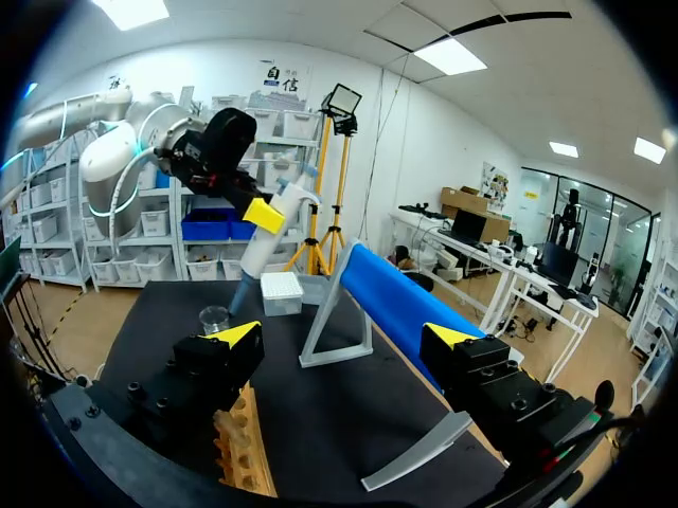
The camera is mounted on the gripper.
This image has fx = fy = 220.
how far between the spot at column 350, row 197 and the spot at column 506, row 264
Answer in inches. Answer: My estimate is 71.9 in.
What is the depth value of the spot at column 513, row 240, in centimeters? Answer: 395.1 cm or so.
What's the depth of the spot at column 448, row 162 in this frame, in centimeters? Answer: Looks like 300.7 cm.
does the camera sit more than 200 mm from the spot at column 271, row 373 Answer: Yes.
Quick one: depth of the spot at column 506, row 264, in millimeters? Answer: Maybe 1323 mm.
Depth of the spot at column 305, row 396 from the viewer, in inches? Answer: Around 13.3 in.
